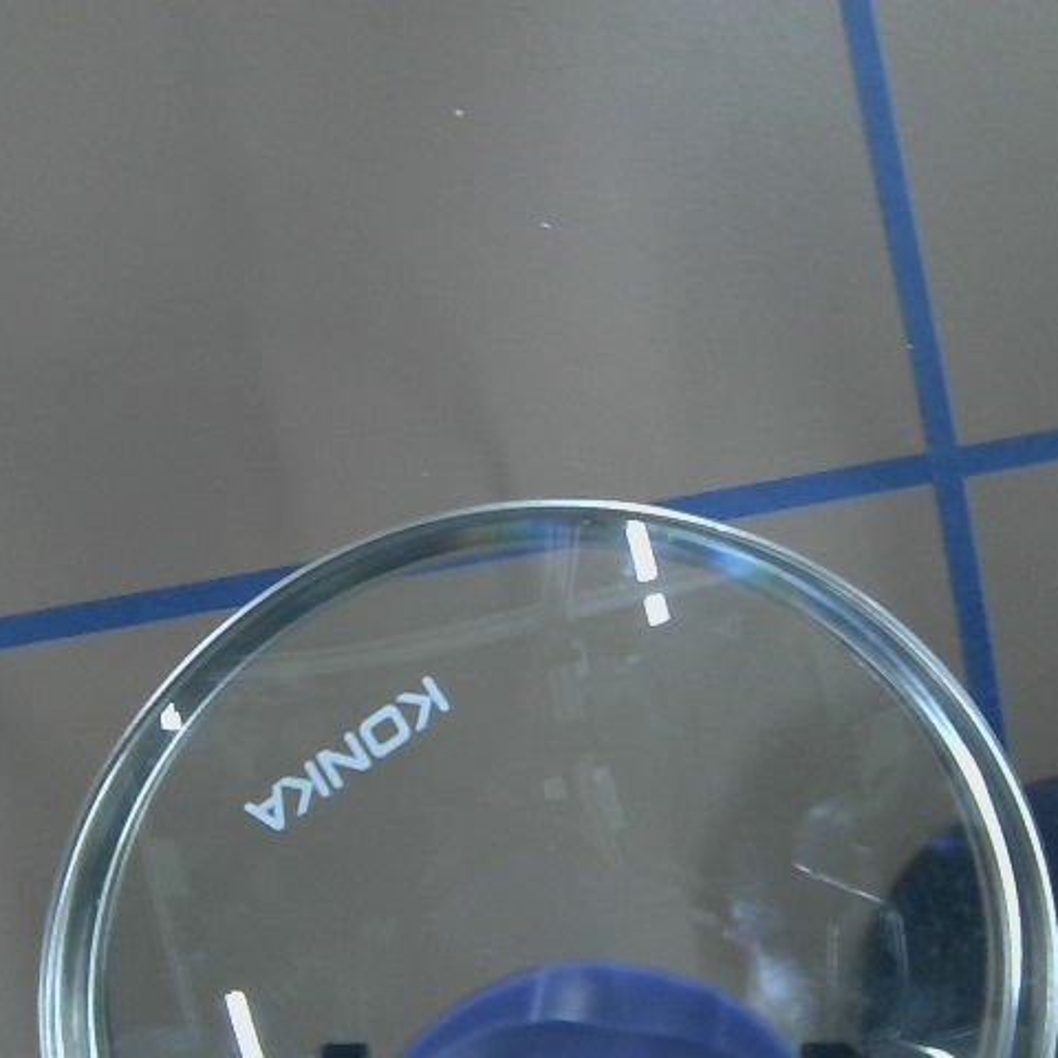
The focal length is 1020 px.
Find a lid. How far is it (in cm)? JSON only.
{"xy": [549, 737], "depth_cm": 24.7}
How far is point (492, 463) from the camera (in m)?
0.328
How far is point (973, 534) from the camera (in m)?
0.335
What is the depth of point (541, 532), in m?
0.210
